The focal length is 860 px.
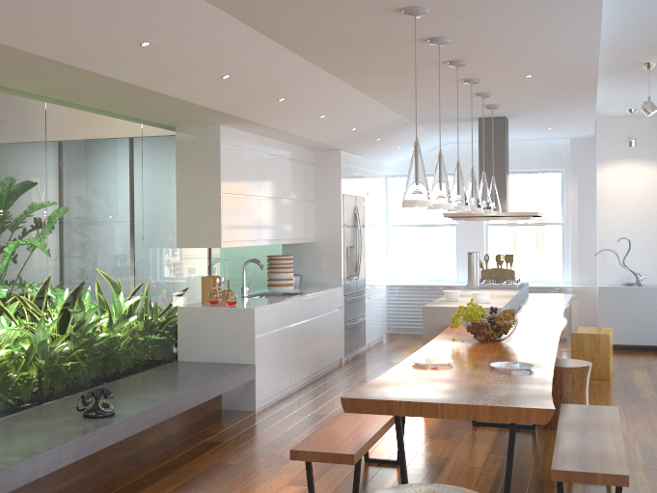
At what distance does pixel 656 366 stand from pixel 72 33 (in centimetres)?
700

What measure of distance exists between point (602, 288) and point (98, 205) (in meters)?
6.29

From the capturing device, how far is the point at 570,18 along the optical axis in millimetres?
4521

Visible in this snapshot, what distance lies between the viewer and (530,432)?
6.00 meters

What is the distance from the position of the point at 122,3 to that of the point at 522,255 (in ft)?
27.2

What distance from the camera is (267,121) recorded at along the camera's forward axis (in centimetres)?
675

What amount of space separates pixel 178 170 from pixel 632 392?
14.1 ft

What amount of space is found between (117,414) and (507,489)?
7.54 feet

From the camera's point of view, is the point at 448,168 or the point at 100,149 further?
the point at 448,168

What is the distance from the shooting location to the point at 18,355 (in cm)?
499

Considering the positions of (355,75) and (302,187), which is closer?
(355,75)

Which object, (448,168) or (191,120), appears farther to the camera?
(448,168)

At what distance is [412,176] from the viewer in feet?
13.9

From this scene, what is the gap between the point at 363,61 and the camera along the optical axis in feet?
18.3

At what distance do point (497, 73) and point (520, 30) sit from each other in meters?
1.36

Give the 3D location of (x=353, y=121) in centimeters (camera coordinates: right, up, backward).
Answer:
(23, 115, -785)

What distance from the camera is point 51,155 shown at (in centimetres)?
529

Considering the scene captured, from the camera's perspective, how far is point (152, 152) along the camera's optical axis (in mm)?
6538

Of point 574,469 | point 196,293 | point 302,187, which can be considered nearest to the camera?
point 574,469

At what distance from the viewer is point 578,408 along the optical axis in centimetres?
496

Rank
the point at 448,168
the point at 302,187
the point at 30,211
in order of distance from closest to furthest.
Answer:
the point at 30,211 < the point at 302,187 < the point at 448,168

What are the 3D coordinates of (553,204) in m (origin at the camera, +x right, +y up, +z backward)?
(2.90, 0.55, -11.11)

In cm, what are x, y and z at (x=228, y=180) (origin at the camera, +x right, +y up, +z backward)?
(-81, 53, -691)
